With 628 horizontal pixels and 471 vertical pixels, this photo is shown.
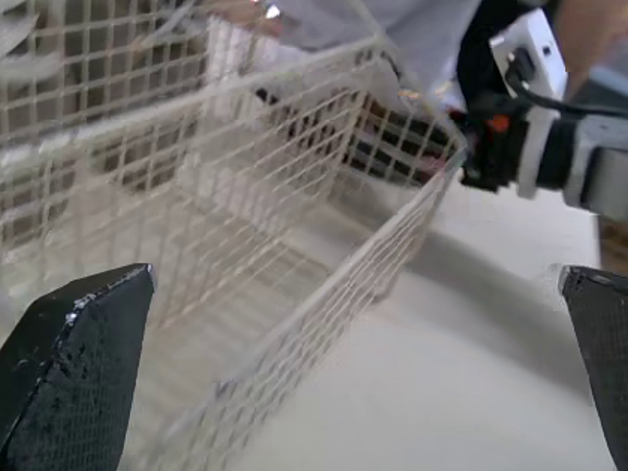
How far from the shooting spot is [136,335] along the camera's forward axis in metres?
0.093

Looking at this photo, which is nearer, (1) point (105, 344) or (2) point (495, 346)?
(1) point (105, 344)

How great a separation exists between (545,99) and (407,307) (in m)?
0.152

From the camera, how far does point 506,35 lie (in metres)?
0.364

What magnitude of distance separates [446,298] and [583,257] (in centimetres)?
17.7

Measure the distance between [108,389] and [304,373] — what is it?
21.5 centimetres

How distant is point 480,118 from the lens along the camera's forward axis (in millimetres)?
386

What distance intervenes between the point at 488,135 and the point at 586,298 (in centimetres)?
30.8

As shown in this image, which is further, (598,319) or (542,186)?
(542,186)

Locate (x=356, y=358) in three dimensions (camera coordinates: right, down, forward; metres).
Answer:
(0.023, 0.066, 0.317)

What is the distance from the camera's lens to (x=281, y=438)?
261 mm

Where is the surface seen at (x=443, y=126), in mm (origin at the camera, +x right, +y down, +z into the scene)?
(75, -64, 344)

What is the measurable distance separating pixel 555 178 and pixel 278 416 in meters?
0.235

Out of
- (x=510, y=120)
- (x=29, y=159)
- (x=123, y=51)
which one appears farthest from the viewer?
(x=510, y=120)

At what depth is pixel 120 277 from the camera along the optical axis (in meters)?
0.088

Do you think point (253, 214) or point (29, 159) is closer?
point (29, 159)

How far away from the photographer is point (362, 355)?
321 mm

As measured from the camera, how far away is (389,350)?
331mm

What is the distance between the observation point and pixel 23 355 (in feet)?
0.217

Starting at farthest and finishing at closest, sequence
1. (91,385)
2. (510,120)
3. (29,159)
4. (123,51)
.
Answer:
(510,120)
(123,51)
(29,159)
(91,385)

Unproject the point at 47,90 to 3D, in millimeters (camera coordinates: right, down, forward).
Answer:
(-115, -63, 251)

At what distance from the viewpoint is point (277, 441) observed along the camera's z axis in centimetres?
25.9
